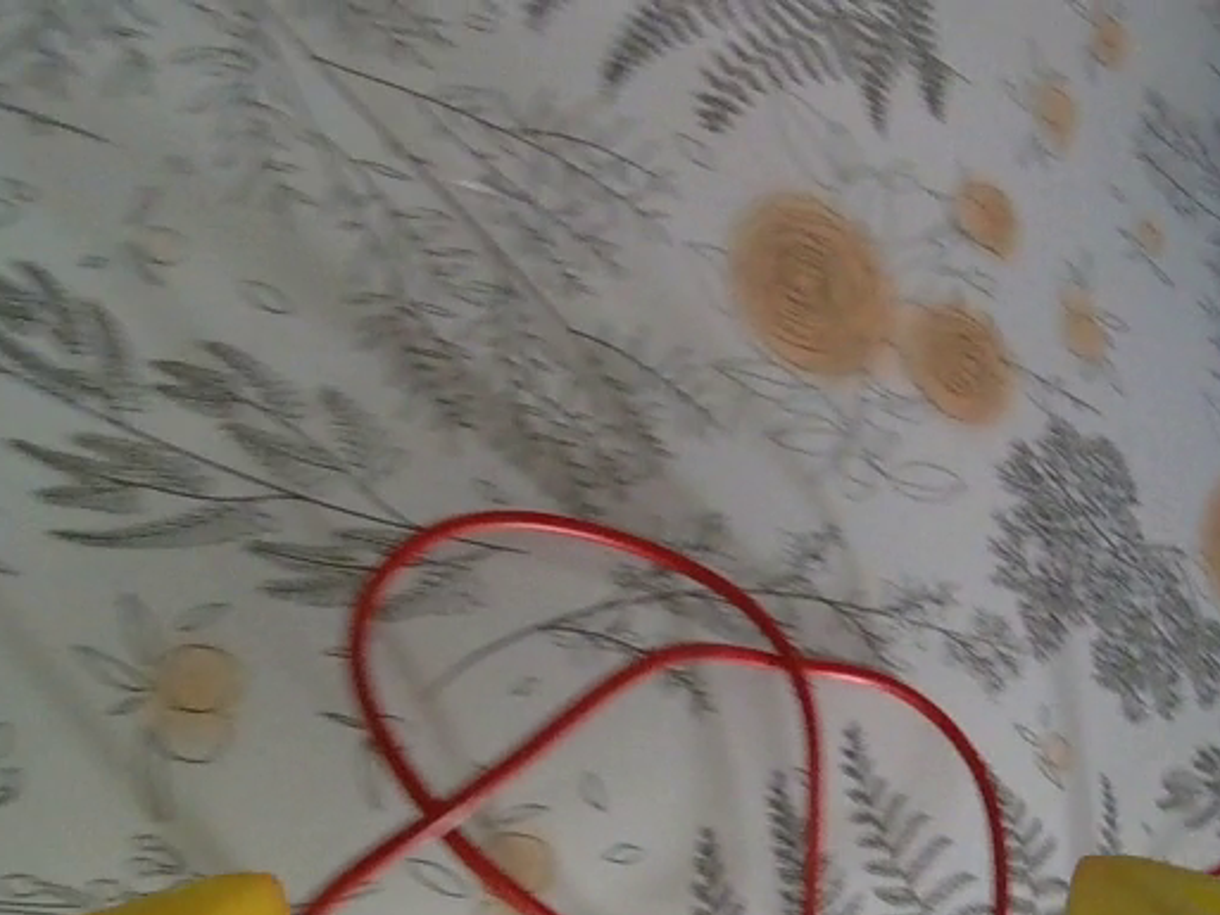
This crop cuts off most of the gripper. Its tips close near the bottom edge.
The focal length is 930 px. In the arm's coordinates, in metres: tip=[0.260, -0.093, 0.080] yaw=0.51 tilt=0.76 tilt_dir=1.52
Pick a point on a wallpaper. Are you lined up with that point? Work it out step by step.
Wallpaper: at (914, 310)
Where the gripper would land if lowered straight down: (496, 846)
Error right in the picture ≈ 0.092 m
Error up in the picture ≈ 0.110 m
Picture right, in the arm's axes = (cos(yaw), sin(yaw)) = (cos(0.51), sin(0.51)) = (0.873, 0.488)
Picture up, in the arm's axes = (-sin(yaw), cos(yaw)) = (-0.488, 0.873)
Move = error right × picture right + error up × picture up = 0.092 × (0.873, 0.488) + 0.110 × (-0.488, 0.873) = (0.027, 0.141) m
Goal = tip + move = (0.260, -0.093) + (0.027, 0.141) = (0.287, 0.048) m
Length of the move = √(0.027² + 0.141²) = 0.144 m
Lined up (within 0.02 m)? 0.144 ≥ 0.02, so no
